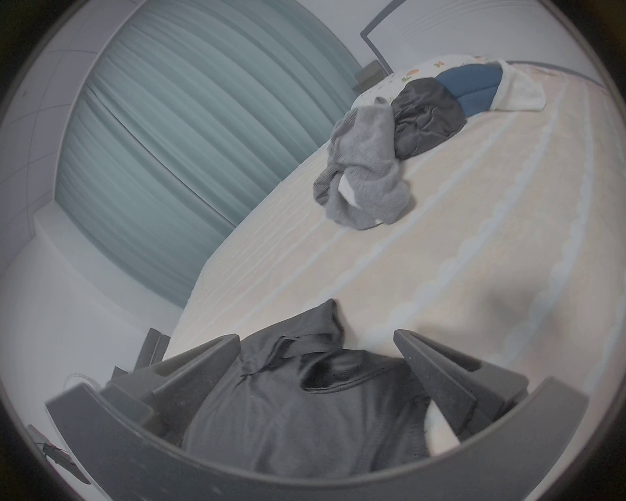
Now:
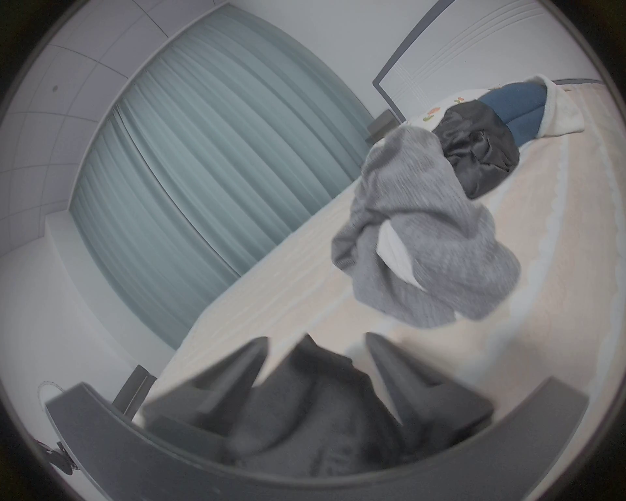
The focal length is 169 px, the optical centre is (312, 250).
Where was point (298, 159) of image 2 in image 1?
[283, 110]
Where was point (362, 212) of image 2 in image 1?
[332, 164]
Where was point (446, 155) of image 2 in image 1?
[396, 123]
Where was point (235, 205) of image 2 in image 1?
[224, 160]
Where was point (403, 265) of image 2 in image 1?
[351, 197]
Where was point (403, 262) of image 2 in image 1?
[351, 195]
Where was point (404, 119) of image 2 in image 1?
[391, 72]
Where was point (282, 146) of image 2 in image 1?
[266, 98]
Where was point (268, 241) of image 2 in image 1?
[259, 191]
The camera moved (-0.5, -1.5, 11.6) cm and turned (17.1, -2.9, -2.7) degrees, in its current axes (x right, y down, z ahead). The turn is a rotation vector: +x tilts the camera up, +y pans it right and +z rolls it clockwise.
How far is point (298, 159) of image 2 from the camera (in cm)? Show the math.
In image 1: (283, 110)
Lens distortion: too large to triangulate
Depth ≈ 116.3 cm
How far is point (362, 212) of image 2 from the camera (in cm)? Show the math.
In image 1: (332, 164)
Lens distortion: small
Corrected for the turn = (332, 164) rotated by (-17.1, 2.9, 2.7) degrees = (341, 221)
Disparity in x = 341 − 362 = -21 px
Pixels from centre = 341 − 312 = 29 px
Depth = (focal length × move right − pixels from centre × move ahead) ÷ disparity = (169 × (-0.5) − 29 × 11.6) ÷ (-21) = (-84.5 − 336.4) ÷ (-21) = -420.9 ÷ (-21) = 20.0 cm
